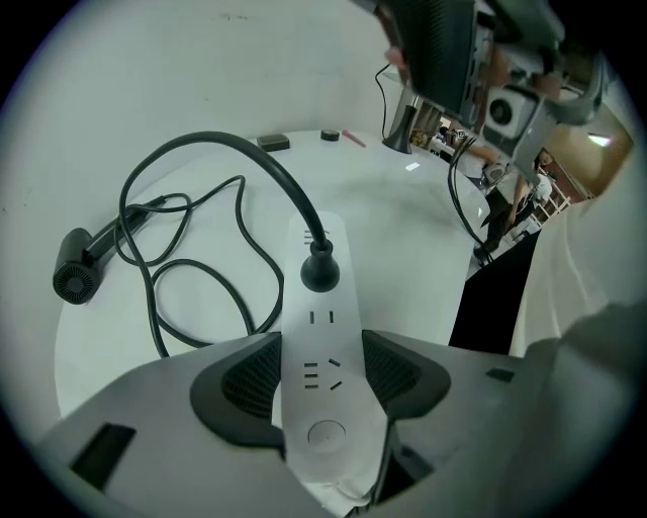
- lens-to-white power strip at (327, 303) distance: 101 millimetres.
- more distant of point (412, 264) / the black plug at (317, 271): Point (412, 264).
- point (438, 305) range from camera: 134 millimetres.
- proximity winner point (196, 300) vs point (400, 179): Point (196, 300).
